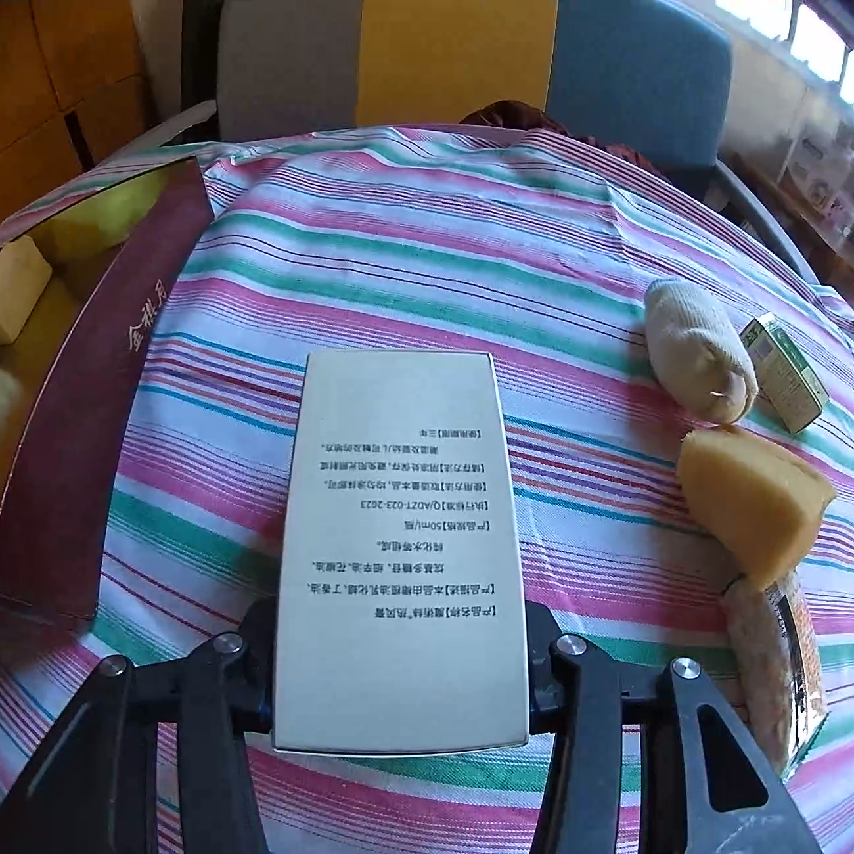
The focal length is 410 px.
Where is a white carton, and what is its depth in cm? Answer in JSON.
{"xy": [400, 512], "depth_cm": 8.4}
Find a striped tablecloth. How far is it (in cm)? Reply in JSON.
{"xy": [400, 263], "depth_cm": 20.0}
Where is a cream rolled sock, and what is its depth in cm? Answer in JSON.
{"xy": [699, 352], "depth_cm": 13.2}
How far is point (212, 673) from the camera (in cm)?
6.7
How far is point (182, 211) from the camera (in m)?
0.17
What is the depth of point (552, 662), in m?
0.07
